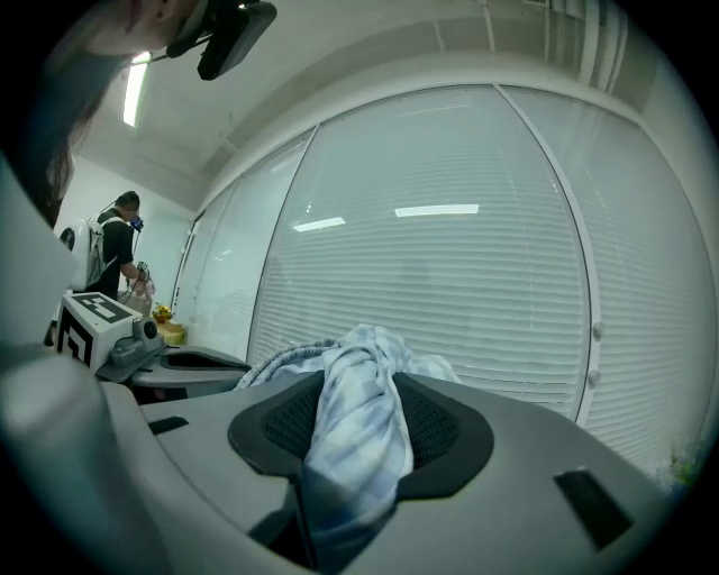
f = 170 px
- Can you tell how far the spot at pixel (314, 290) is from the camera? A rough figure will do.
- 21 inches
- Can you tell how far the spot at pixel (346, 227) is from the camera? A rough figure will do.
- 21 inches
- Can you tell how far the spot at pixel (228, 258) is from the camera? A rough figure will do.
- 34 inches
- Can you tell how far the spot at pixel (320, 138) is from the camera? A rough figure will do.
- 30 inches
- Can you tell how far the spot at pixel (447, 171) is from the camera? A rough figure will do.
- 17 inches
